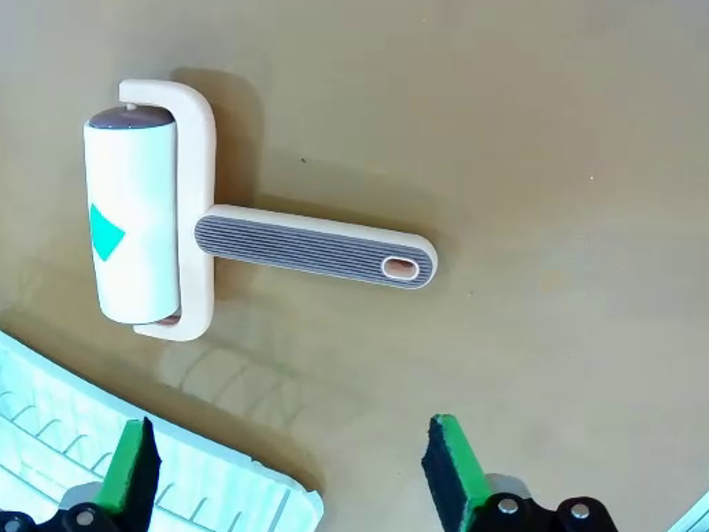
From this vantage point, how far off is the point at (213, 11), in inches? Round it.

8 in

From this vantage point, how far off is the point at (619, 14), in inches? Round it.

6 in

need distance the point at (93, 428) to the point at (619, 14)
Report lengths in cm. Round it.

42 cm

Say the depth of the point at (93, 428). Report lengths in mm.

330 mm

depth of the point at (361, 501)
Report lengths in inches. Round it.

13 in

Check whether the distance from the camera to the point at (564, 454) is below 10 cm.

No

